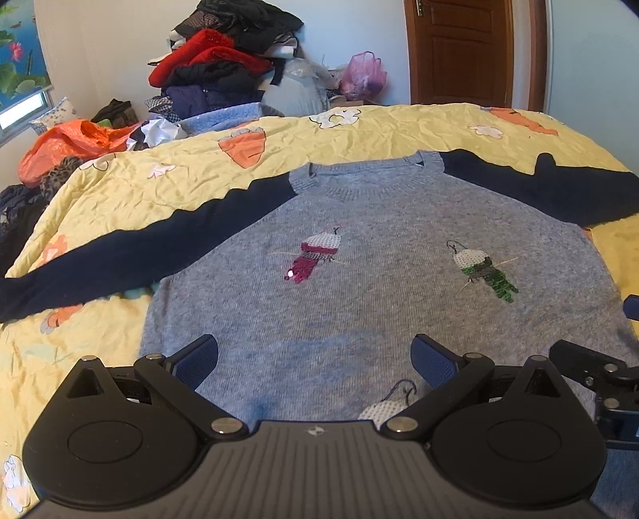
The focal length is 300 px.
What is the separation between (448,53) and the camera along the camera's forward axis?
1.621 m

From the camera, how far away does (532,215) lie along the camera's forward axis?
0.261m

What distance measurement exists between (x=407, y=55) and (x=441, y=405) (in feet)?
7.782

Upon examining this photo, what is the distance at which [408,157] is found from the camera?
393mm

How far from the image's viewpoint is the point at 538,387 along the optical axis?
0.070 metres

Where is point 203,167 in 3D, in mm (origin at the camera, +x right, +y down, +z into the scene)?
(-181, -160, 448)

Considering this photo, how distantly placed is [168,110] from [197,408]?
167.8 cm

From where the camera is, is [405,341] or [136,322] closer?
[405,341]

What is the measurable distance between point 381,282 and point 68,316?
1.119ft

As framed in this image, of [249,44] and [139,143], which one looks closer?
[139,143]

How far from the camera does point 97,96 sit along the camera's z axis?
182.7 centimetres

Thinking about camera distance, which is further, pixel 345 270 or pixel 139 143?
pixel 139 143

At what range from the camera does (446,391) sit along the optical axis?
0.230 ft

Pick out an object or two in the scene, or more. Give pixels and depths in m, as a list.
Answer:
- sweater (380,304): 0.217 m
- crumpled orange bag (76,144): 0.619 m
- crinkled yellow quilt (360,132): 0.468 m

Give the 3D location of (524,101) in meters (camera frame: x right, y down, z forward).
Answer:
(1.649, -1.288, 1.646)

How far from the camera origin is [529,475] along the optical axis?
0.034 metres

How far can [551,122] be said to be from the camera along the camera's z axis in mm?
468

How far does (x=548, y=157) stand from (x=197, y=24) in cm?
182.5
